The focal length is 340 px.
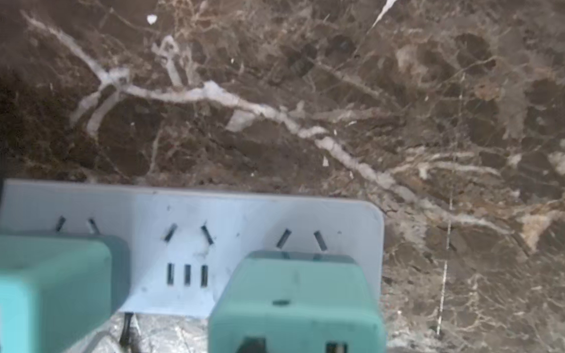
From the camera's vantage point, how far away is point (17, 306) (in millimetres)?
84

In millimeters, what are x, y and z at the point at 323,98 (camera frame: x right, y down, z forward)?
(18, -31, 150)

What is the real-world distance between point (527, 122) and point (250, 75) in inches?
4.83

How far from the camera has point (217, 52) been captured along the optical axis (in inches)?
6.00

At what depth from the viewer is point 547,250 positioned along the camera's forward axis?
0.14 metres

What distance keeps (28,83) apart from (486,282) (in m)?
0.22

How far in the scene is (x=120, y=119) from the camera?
0.16m

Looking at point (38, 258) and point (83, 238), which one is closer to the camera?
point (38, 258)

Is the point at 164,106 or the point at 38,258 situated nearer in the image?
the point at 38,258

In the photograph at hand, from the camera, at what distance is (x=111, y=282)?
4.62 inches

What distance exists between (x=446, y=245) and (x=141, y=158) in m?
0.14

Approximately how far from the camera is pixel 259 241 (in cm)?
12.5

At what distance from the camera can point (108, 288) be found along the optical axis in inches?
4.56

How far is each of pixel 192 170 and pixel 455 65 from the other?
123mm

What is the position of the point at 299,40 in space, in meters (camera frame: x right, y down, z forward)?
(0.008, -0.055, 0.150)

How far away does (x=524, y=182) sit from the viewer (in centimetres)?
14.5

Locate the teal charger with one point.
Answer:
(296, 315)
